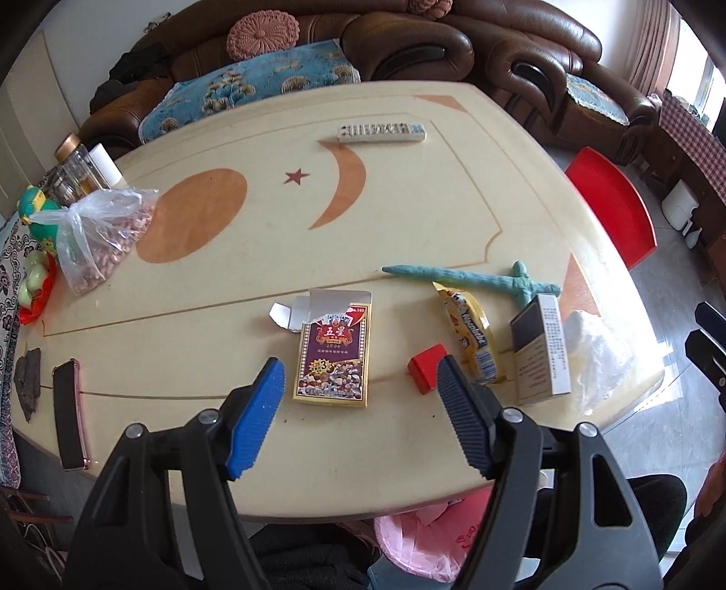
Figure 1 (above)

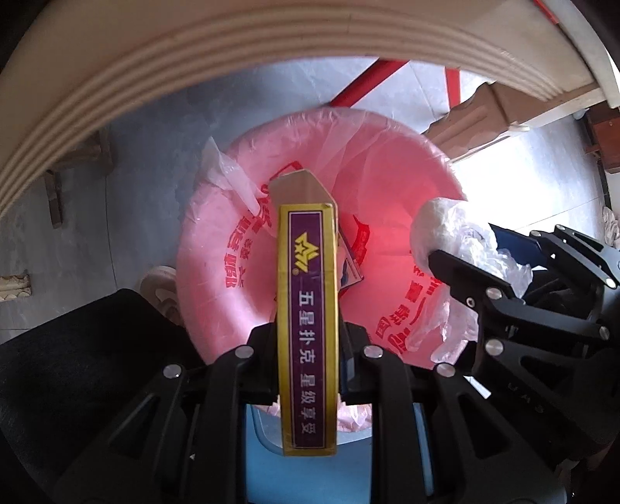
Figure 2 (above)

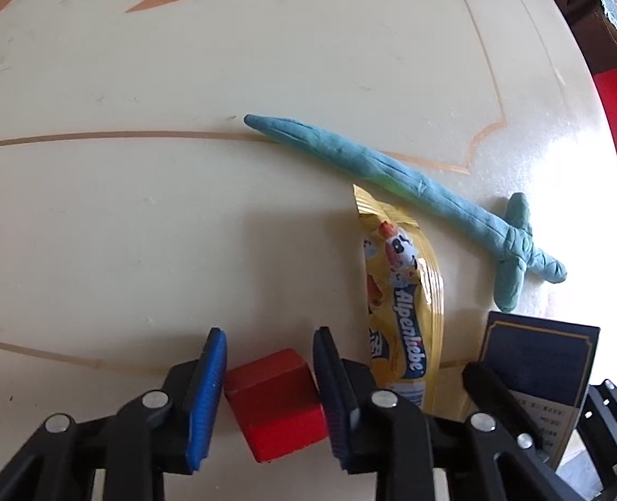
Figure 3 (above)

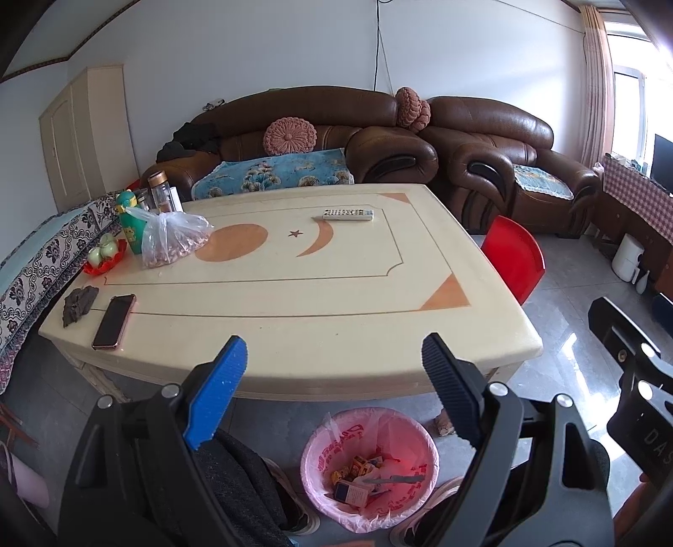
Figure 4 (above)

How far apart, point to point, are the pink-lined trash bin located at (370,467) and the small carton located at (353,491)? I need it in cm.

Estimated: 8.0 cm.

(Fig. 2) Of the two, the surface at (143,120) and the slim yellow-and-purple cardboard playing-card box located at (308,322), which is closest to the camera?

I'd say the slim yellow-and-purple cardboard playing-card box located at (308,322).

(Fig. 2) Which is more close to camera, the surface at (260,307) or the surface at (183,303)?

Closer: the surface at (183,303)

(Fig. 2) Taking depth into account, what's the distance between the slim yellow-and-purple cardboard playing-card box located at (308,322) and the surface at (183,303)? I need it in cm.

They're about 11.7 cm apart.

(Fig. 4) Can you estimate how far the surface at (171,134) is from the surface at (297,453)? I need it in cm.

My estimate is 268.4 cm.

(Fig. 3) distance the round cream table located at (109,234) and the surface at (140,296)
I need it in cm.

It comes to 2.9 cm.

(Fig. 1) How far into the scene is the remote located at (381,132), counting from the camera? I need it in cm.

Roughly 38.9 cm from the viewpoint.

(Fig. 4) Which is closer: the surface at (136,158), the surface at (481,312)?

The surface at (481,312), it seems.

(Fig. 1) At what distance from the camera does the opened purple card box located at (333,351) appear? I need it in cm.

22.7 cm, roughly.

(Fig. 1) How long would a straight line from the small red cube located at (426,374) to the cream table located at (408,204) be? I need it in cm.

I get 21.5 cm.

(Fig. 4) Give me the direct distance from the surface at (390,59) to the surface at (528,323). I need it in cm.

Roughly 217.3 cm in a straight line.

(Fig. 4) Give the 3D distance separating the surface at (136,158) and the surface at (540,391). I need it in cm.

About 361.6 cm.

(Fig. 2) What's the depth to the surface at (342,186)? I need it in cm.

It's 28.2 cm away.

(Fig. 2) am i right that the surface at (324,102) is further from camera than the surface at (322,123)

Yep

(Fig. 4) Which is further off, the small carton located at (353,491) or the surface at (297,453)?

The surface at (297,453) is further.

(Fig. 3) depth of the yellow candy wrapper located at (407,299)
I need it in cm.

11.8 cm or so.

